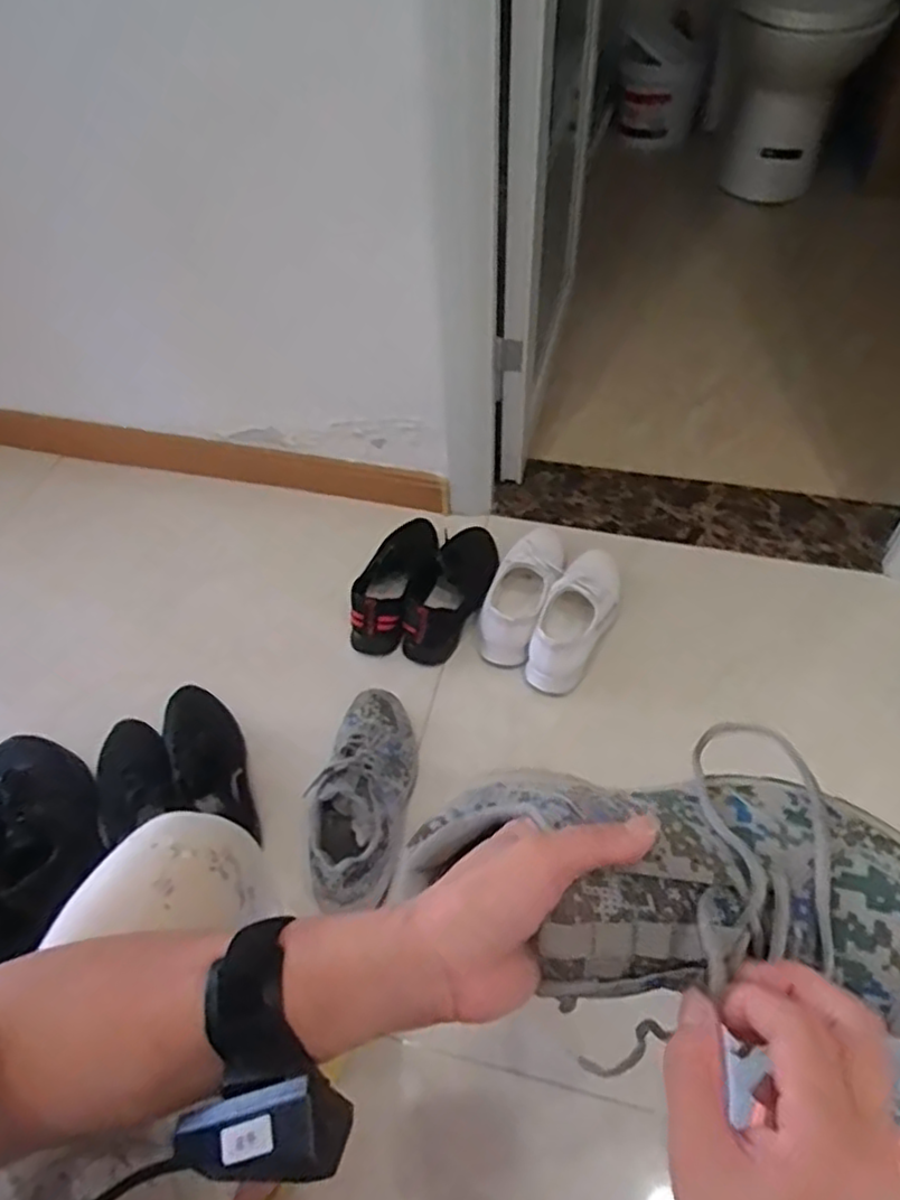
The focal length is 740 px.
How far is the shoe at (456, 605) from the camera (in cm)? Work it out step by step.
Edges: (486, 530), (409, 660)
Real size across the line of sight ≈ 22.6 cm
Size in pixels = √((486 − 409)² + (660 − 530)²) = 151 px
Distance = focal length × real size ÷ size in pixels = 740 × 22.6 ÷ 151 = 110.8 cm
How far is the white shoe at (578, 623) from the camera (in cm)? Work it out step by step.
Edges: (609, 555), (535, 690)
Real size across the line of sight ≈ 22.0 cm
Size in pixels = √((609 − 535)² + (690 − 555)²) = 154 px
Distance = focal length × real size ÷ size in pixels = 740 × 22.0 ÷ 154 = 105.7 cm
